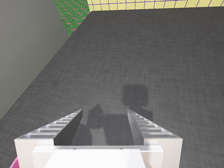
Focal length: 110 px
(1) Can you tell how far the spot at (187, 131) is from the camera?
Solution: The spot at (187, 131) sits about 21.5 centimeters away.
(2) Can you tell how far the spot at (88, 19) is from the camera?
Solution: The spot at (88, 19) sits about 59.0 centimeters away.
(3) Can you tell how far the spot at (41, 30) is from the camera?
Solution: The spot at (41, 30) sits about 64.6 centimeters away.
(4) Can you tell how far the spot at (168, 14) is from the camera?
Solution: The spot at (168, 14) sits about 51.5 centimeters away.
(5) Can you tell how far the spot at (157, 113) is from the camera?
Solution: The spot at (157, 113) sits about 24.4 centimeters away.
